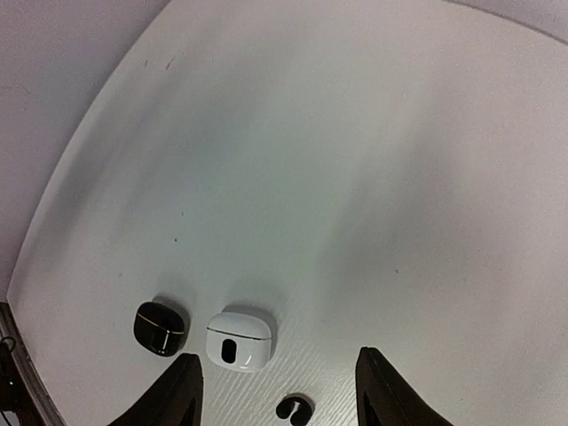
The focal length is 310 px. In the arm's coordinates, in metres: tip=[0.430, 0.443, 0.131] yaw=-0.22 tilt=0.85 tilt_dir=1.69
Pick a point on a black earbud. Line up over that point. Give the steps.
Black earbud: at (282, 410)
Spot straight below the gripper: (340, 337)
Gap right in the image: about -0.045 m
Gap up in the image: about -0.058 m
Image right, in the arm's axes = (cos(yaw), sin(yaw)) = (cos(-0.22), sin(-0.22)) = (0.976, -0.218)
Image up, in the arm's axes = (-sin(yaw), cos(yaw)) = (0.218, 0.976)
Move = gap right * image right + gap up * image up = -0.045 * (0.976, -0.218) + (-0.058) * (0.218, 0.976) = (-0.057, -0.047) m
New position = tip + move = (0.430, 0.443) + (-0.057, -0.047) = (0.373, 0.396) m
Length of the move = sqrt((-0.057)^2 + (-0.047)^2) = 0.074 m
Lined up to begin with (within 0.02 m)? 0.074 >= 0.02, so no
